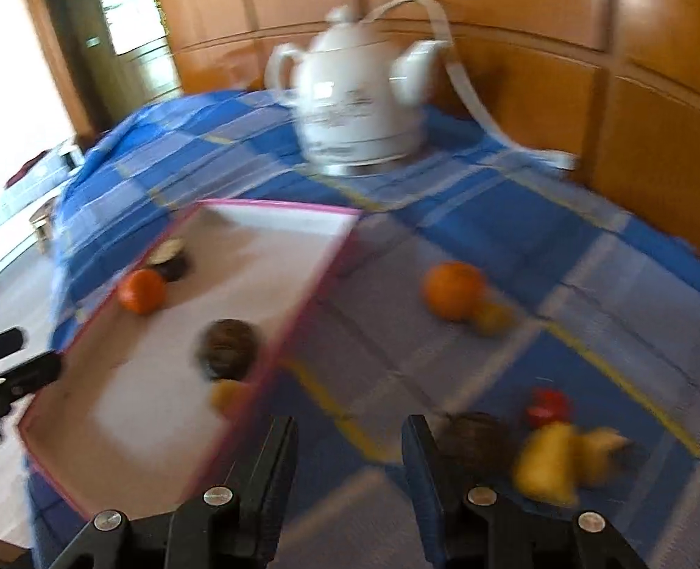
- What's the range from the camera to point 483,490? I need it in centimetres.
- 7.3 centimetres
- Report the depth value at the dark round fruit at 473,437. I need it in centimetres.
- 17.6 centimetres
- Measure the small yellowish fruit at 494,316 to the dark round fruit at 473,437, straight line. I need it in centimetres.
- 9.0 centimetres
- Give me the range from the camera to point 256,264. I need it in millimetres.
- 327 millimetres
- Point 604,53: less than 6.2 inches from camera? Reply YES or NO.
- NO
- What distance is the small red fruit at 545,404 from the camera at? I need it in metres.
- 0.187 metres
